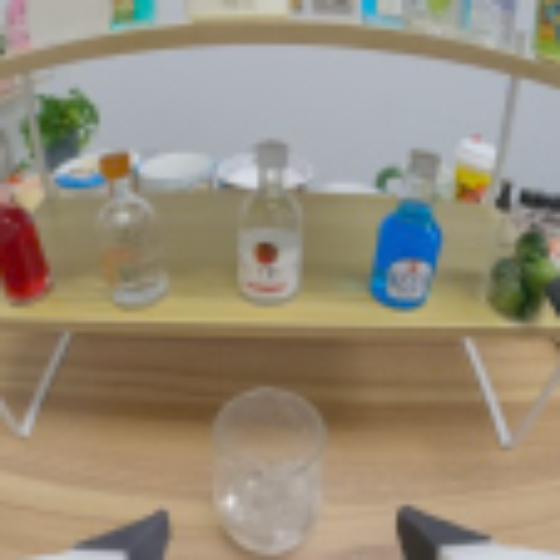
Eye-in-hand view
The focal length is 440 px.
point [507, 27] depth (centimetres):
25
point [304, 349] distance to camera (centimetres):
47
more remote of point [106, 428] and point [448, 265]:
point [106, 428]
farther-by point [557, 200] vs point [443, 507] (centimetres):
36
